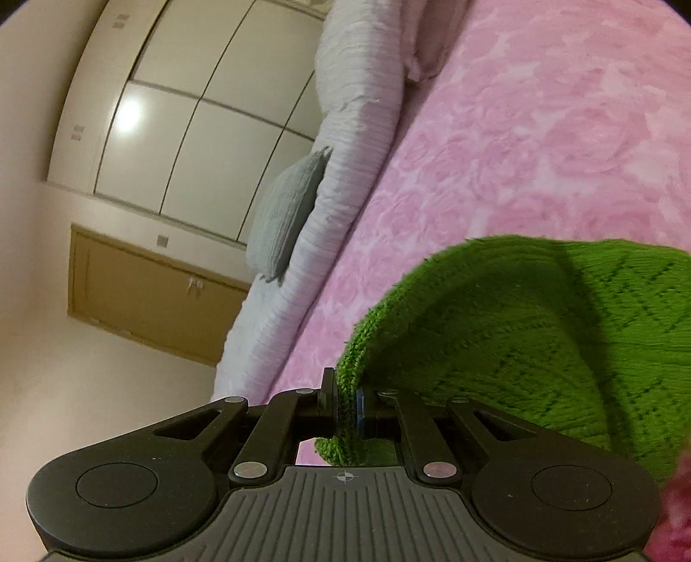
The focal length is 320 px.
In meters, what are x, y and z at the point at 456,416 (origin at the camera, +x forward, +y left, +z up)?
(0.077, -0.029, -0.030)

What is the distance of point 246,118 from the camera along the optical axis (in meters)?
1.874

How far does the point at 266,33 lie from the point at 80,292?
2556mm

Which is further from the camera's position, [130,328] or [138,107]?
[130,328]

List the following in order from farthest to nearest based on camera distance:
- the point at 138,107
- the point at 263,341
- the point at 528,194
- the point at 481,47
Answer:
the point at 138,107
the point at 263,341
the point at 481,47
the point at 528,194

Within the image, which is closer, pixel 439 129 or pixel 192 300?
pixel 439 129

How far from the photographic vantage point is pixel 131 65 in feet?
4.751

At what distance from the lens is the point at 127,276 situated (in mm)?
2189

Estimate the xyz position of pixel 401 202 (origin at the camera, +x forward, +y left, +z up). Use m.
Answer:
(0.622, -0.114, 0.197)

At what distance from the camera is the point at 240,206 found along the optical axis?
216.7cm

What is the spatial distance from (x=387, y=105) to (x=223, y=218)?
1.810 metres

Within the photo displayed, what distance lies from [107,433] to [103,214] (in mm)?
1633

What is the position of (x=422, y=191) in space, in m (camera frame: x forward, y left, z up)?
(0.559, -0.143, 0.202)

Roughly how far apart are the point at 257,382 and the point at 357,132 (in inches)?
32.31

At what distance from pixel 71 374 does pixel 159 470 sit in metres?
2.808

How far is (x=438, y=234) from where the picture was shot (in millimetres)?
480

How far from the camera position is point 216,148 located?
1.929m

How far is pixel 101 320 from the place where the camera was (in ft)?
7.545

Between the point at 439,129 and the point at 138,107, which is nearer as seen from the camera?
the point at 439,129

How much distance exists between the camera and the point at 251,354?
3.282ft

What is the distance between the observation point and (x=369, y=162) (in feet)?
2.417

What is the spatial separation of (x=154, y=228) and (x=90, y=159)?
32.10 inches

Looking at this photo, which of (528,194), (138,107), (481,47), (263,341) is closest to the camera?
(528,194)
